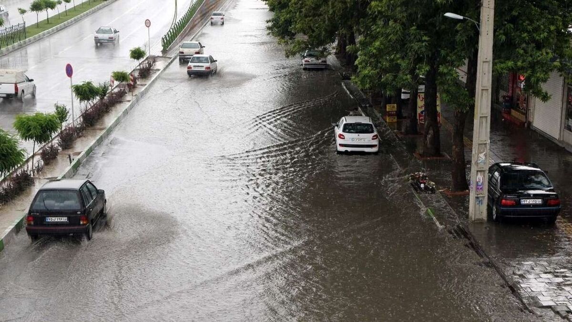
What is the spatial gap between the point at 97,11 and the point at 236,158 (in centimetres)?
5267

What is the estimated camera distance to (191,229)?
61.0ft

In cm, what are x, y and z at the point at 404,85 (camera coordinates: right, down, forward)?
(342, -217, 2197)

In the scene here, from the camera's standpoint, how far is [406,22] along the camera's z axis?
68.9 ft

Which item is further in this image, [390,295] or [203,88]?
[203,88]

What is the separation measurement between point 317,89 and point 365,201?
19.8 meters

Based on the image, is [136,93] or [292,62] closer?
[136,93]

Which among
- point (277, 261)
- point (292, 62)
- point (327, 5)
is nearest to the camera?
point (277, 261)

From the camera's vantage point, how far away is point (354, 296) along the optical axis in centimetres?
1452

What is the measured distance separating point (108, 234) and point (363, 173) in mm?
8913

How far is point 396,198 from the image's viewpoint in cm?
2123

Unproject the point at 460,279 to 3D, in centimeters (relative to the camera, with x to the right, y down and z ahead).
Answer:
(352, 238, 1538)

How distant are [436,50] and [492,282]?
7951mm

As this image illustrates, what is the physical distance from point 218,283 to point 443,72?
27.6ft

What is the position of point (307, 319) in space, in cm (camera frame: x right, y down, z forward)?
(38, 280, 1346)

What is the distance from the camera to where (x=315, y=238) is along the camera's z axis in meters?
17.8

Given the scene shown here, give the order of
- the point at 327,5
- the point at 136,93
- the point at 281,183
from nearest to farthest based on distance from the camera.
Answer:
1. the point at 281,183
2. the point at 327,5
3. the point at 136,93

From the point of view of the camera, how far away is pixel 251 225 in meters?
18.8

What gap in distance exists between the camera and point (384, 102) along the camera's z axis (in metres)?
34.4

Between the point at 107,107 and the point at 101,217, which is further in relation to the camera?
the point at 107,107

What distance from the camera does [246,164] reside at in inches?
977

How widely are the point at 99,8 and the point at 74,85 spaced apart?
4554 centimetres

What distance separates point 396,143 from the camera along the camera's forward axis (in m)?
28.2
